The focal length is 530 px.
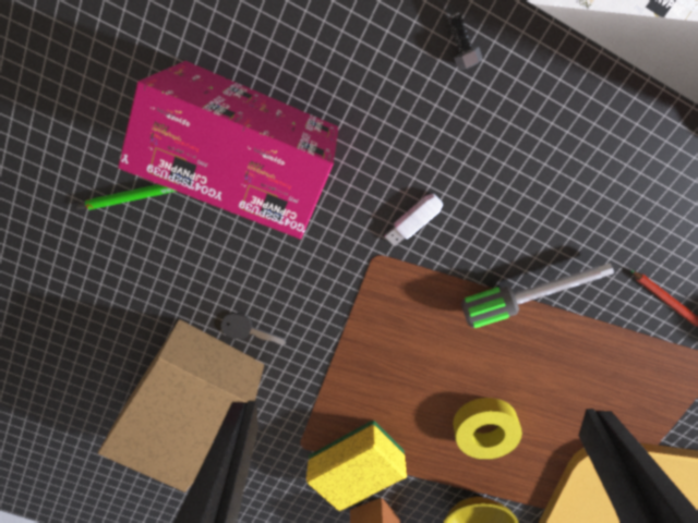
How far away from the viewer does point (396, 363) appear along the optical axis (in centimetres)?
50.4

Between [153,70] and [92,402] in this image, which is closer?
[153,70]

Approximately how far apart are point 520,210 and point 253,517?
45.5cm

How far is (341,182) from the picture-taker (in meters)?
0.423

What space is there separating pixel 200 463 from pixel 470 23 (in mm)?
434

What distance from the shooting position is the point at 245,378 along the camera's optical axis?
0.477 metres

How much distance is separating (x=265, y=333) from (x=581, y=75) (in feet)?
1.095

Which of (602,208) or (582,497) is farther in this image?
(582,497)

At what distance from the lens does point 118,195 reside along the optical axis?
0.424 meters

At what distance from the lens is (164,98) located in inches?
11.93

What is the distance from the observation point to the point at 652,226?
435 mm

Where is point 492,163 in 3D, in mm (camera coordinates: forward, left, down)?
(414, -112, -76)

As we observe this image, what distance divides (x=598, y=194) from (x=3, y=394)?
1.924 feet

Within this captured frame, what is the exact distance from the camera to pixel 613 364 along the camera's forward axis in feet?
1.639

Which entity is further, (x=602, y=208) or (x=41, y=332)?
(x=41, y=332)

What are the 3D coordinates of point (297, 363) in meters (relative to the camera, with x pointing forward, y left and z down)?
(0.507, 0.049, 0.097)

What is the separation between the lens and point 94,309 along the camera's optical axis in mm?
483
